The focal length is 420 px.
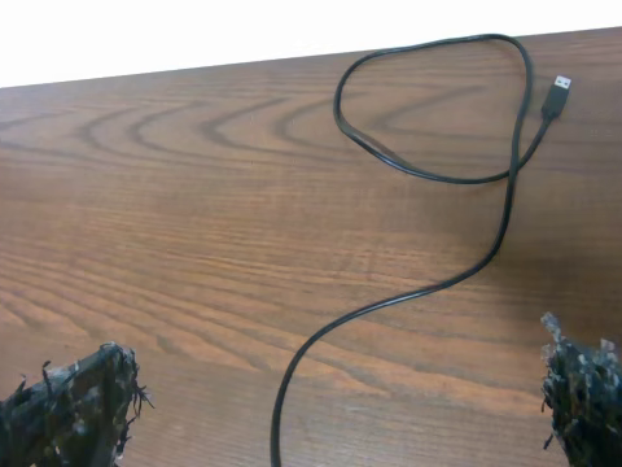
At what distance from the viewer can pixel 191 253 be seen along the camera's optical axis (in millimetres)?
413

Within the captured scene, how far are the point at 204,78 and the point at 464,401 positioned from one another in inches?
18.35

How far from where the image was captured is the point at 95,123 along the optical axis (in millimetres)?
564

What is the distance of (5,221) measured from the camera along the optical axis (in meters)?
0.53

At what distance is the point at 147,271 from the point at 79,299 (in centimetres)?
7.8

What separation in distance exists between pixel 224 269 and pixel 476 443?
24.6 centimetres

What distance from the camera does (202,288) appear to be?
389 mm

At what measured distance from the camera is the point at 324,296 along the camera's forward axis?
345 mm

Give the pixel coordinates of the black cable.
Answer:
(498,247)

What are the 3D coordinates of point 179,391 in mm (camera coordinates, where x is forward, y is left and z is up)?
(351, 108, -130)

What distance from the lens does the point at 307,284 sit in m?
0.36

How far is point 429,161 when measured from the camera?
0.37m

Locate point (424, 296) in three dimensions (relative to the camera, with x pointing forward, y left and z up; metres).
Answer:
(0.318, -0.087, -0.048)

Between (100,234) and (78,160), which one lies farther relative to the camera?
(78,160)

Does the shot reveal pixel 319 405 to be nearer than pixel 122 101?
Yes

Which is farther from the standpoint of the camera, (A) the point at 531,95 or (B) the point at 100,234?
(B) the point at 100,234

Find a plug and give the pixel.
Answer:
(557,90)

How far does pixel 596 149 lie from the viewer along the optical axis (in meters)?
0.32

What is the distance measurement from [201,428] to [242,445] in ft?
0.13
